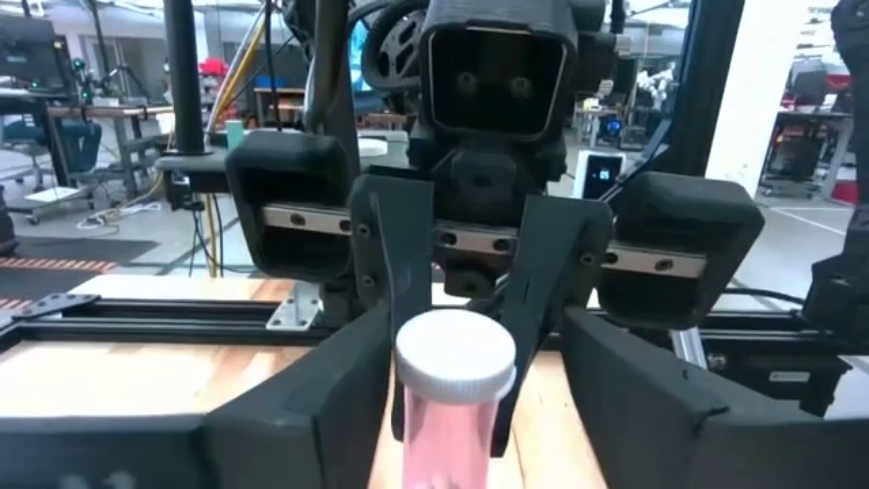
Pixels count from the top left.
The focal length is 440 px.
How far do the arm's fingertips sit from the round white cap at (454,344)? 1.7 cm
